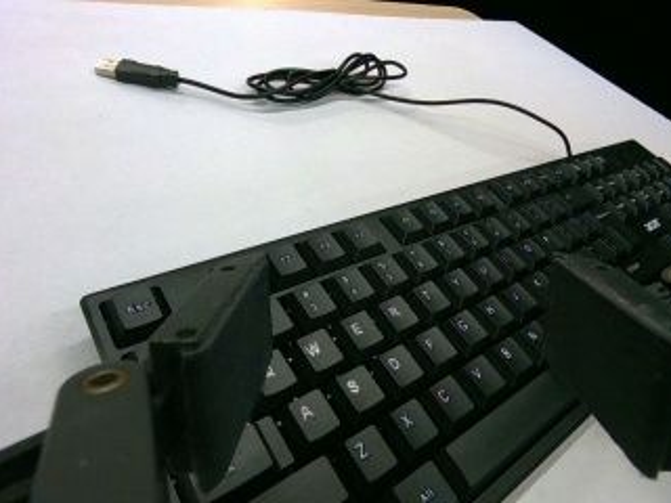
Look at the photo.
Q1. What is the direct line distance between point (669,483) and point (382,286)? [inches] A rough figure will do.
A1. 6 in

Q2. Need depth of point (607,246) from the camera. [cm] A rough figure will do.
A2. 25 cm

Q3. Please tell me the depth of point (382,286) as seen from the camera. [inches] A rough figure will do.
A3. 7 in

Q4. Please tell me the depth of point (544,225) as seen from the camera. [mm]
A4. 248 mm

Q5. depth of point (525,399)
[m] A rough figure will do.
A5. 0.17 m

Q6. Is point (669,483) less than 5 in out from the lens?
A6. No

